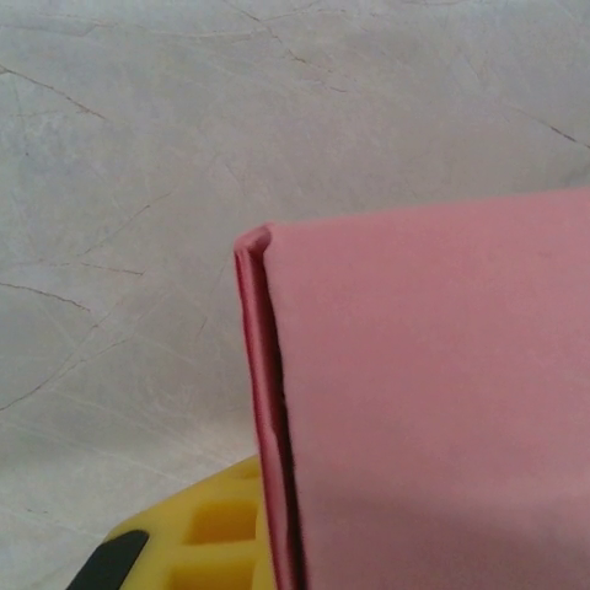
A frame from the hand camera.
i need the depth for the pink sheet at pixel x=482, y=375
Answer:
around 42 mm
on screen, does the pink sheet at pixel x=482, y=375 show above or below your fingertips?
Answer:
above
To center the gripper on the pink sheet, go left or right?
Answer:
right
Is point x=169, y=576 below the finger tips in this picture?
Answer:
yes
